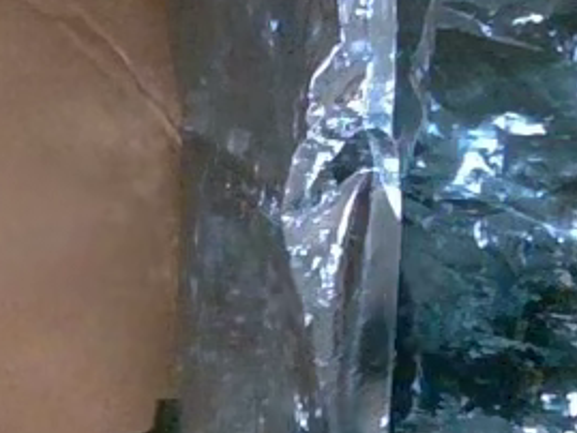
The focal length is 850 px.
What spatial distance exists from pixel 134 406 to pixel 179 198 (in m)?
0.069

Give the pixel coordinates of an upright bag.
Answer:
[286,249]

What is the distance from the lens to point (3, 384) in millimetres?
246

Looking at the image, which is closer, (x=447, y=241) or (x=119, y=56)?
(x=447, y=241)

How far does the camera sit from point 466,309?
0.215 meters

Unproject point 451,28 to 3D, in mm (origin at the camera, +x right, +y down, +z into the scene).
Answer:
(41, -48, 213)

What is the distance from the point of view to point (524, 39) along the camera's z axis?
20.1 cm

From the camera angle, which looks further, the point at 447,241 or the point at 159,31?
the point at 159,31

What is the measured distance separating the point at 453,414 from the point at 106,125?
0.135 metres

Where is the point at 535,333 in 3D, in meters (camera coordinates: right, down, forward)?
(0.057, 0.026, 0.204)

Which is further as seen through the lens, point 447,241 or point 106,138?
point 106,138

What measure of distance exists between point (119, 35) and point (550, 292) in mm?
154

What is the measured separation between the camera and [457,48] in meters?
0.212

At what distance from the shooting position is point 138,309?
10.92 inches

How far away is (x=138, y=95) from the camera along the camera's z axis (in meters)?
0.275

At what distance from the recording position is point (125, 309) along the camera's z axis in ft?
0.898

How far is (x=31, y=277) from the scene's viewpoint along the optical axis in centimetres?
25.1
